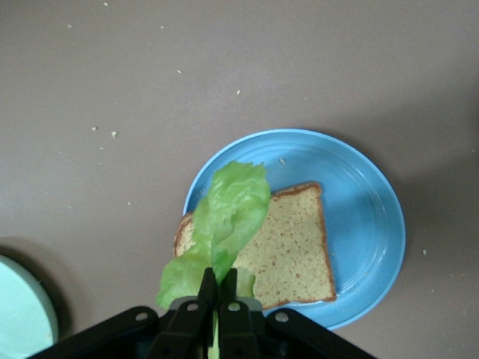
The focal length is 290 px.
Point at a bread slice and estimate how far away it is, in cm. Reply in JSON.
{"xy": [296, 247], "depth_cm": 26.4}
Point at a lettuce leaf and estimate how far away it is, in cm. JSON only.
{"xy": [224, 217], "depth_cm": 15.6}
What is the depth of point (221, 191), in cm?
16.5
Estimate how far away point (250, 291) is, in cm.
14.7
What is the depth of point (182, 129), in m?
0.29
